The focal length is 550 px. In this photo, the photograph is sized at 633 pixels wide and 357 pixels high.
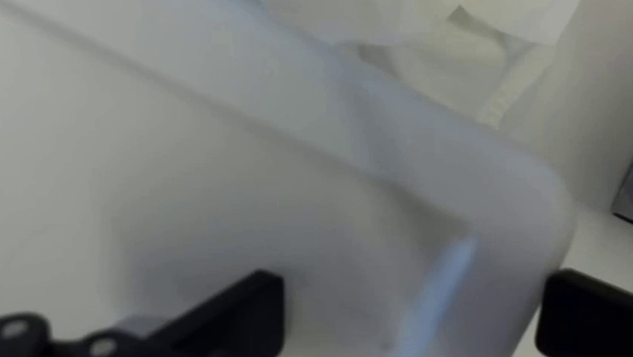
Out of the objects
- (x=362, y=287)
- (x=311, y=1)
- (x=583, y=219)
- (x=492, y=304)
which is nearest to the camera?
(x=492, y=304)

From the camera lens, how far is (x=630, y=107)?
0.843ft

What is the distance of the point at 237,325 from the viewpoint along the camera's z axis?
0.358 feet

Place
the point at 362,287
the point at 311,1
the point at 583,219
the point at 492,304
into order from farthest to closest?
the point at 583,219 → the point at 311,1 → the point at 362,287 → the point at 492,304

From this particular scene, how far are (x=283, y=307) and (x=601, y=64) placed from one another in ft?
0.686

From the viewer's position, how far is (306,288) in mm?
117

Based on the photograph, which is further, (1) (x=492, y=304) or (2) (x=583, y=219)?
(2) (x=583, y=219)

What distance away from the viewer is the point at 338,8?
232mm

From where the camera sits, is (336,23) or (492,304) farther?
(336,23)

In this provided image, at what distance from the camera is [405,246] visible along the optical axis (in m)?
0.129

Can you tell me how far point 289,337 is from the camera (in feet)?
0.347

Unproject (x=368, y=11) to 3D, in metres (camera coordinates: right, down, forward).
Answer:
(0.022, -0.070, 0.233)

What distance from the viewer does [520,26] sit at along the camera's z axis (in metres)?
0.236

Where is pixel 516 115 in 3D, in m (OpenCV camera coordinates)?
(0.089, -0.028, 0.253)

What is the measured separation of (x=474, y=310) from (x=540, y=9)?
6.68 inches

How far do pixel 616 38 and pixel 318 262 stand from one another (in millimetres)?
194

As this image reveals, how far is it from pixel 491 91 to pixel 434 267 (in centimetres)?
14.4

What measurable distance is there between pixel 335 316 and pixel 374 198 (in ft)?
0.092

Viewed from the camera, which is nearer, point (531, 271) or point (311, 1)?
point (531, 271)

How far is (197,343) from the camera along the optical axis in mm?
99

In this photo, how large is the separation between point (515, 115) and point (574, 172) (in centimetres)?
3.9

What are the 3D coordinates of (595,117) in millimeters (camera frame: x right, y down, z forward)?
(125, -27, 256)

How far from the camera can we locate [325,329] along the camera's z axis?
0.395 feet
